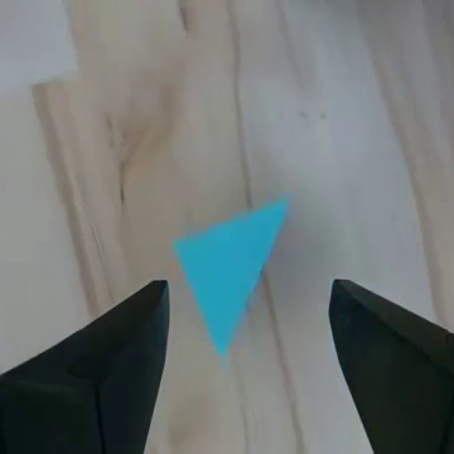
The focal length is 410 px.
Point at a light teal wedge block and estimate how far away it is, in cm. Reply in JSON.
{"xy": [231, 270], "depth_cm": 16.4}
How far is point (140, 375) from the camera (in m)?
0.079
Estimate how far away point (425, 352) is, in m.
0.067
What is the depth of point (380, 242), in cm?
16.1
